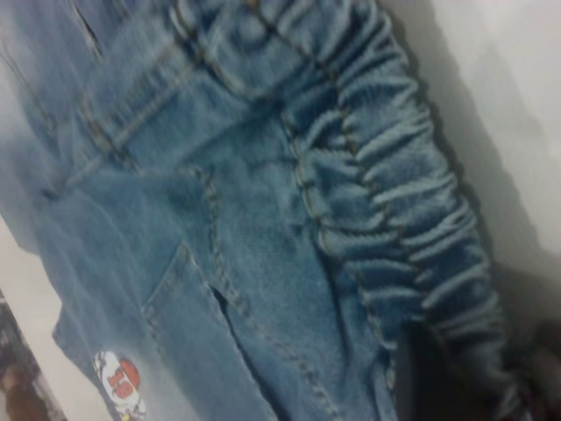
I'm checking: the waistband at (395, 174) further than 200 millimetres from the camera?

no

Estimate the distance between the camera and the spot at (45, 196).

342 millimetres

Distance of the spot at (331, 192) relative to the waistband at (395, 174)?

19 millimetres

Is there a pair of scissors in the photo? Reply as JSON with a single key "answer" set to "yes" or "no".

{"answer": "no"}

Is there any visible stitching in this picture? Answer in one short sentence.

Yes, there are lines of visible stitching.

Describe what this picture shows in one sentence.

A blue denim garment with a gathered elastic waistband and a small red and white design lies on a pale surface, seen close up and slightly blurry.

